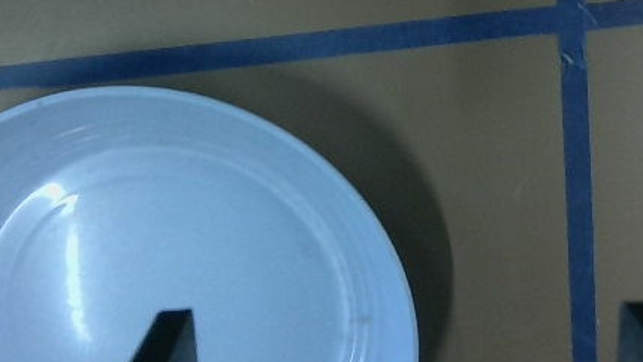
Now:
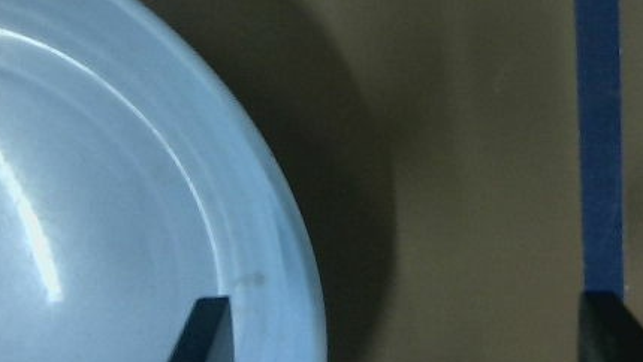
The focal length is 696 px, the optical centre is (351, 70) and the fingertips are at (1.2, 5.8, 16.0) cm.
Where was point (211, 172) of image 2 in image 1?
[342, 251]
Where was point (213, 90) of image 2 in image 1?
[349, 196]
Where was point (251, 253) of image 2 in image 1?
[365, 302]
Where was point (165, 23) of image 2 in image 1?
[322, 156]
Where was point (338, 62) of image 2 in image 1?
[422, 179]
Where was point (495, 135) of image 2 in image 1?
[515, 226]
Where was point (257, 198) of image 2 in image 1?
[371, 267]
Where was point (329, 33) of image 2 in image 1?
[417, 162]
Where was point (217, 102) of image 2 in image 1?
[352, 204]
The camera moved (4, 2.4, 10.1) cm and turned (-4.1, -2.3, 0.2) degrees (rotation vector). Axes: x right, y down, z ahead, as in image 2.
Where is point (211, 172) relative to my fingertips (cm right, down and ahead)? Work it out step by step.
In image 1: (342, 251)
Lens distortion: small
With the camera's turn undone = (342, 251) rotated by (4.1, 2.3, -0.2) degrees = (370, 199)
Parallax in x = 370 - 211 = 159 px
Pixels from centre = 370 - 351 = 19 px
Depth = (focal length * move right - pixels from centre * move ahead) / parallax = (696 * 4 - 19 * 10.1) / 159 = (2784 - 191.9) / 159 = 2592.1 / 159 = 16.3 cm
Right of the camera = (x - centre x) * depth / focal length = (211 - 351) * 16.3 / 696 = -3.3 cm
Down from the camera = (y - centre y) * depth / focal length = (172 - 70) * 16.3 / 696 = 2.4 cm
From the fingertips = (right, down, depth) - fingertips = (-3.3, 2.4, 16.3) - (1.2, 5.8, 16.0) = (-4.5, -3.4, 0.3) cm
Is that point where the fingertips would close? no
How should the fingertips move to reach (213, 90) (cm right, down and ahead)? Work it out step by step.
In image 1: (349, 196)
Lens distortion: small
With the camera's turn undone = (349, 196) rotated by (4.1, 2.3, -0.2) degrees = (377, 145)
Parallax in x = 377 - 213 = 164 px
Pixels from centre = 377 - 351 = 26 px
Depth = (focal length * move right - pixels from centre * move ahead) / parallax = (696 * 4 - 26 * 10.1) / 164 = (2784 - 262.6) / 164 = 2521.4 / 164 = 15.4 cm
Right of the camera = (x - centre x) * depth / focal length = (213 - 351) * 15.4 / 696 = -3.1 cm
Down from the camera = (y - centre y) * depth / focal length = (90 - 70) * 15.4 / 696 = 0.4 cm
From the fingertips = (right, down, depth) - fingertips = (-3.1, 0.4, 15.4) - (1.2, 5.8, 16.0) = (-4.3, -5.4, -0.6) cm
Is that point where the fingertips would close? no
